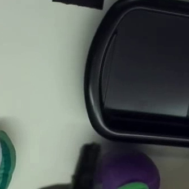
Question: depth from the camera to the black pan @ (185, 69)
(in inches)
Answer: About 17.6 in.

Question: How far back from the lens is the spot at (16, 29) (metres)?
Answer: About 0.431 m from the camera.

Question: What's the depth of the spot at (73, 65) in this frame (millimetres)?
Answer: It's roughly 447 mm from the lens.

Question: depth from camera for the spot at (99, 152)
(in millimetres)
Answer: I'd say 473 mm.

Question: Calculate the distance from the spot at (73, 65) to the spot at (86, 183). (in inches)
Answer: About 12.8 in apart.

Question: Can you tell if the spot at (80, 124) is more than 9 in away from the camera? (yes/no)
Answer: yes

